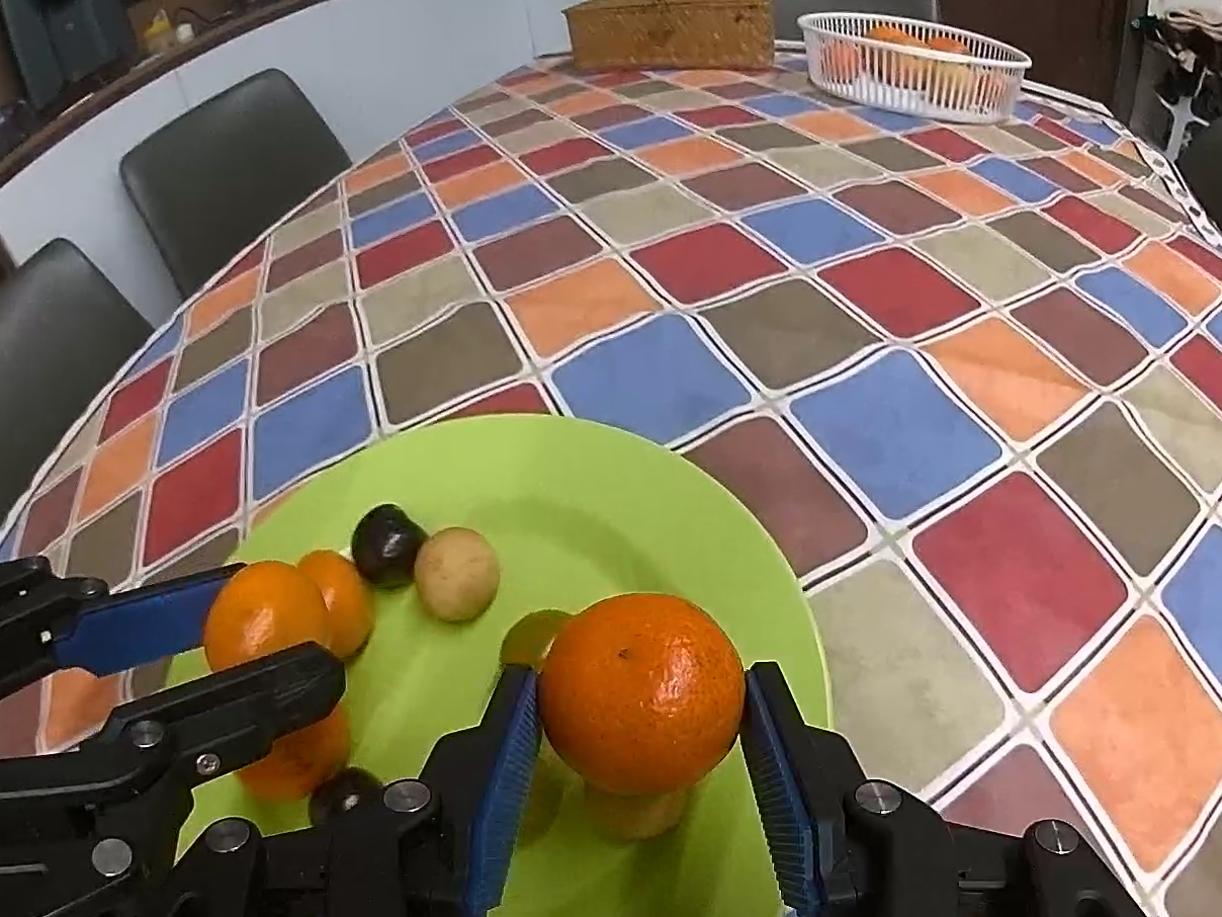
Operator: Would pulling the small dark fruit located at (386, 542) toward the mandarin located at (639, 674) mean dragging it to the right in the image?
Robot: yes
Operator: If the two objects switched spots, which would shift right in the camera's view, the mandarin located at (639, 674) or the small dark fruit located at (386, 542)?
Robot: the small dark fruit
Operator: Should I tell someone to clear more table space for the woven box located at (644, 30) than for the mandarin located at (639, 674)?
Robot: yes
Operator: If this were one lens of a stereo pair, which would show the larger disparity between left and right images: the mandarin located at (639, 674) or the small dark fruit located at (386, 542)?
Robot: the mandarin
